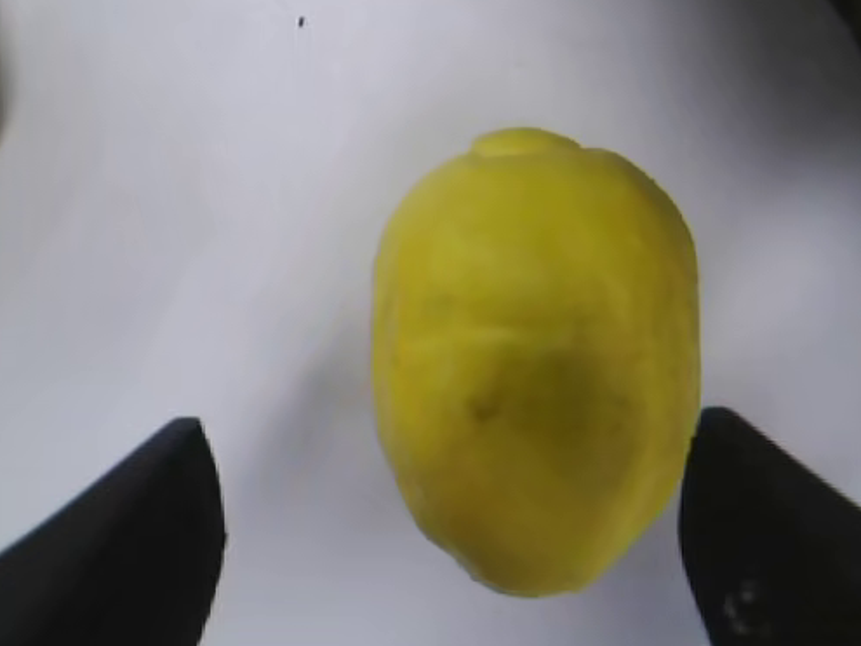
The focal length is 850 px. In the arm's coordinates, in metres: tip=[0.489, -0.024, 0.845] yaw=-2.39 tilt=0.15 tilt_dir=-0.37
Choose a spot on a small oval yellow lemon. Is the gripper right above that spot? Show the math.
Small oval yellow lemon: at (534, 357)
Spot straight below the gripper: (460, 446)
Gap right in the image ≈ 0.011 m
Gap up in the image ≈ 0.015 m
Image right, in the arm's axes = (cos(yaw), sin(yaw)) = (cos(-2.39), sin(-2.39)) = (-0.731, -0.683)
Image up, in the arm's axes = (-sin(yaw), cos(yaw)) = (0.683, -0.731)
Move = gap right × image right + gap up × image up = 0.011 × (-0.731, -0.683) + 0.015 × (0.683, -0.731) = (0.002, -0.018) m
Target = tip + move = (0.489, -0.024) + (0.002, -0.018) = (0.491, -0.042) m
Length of the move = √(0.002² + (-0.018)²) = 0.018 m
Lined up (within 0.02 m)? 0.018 < 0.02, so yes
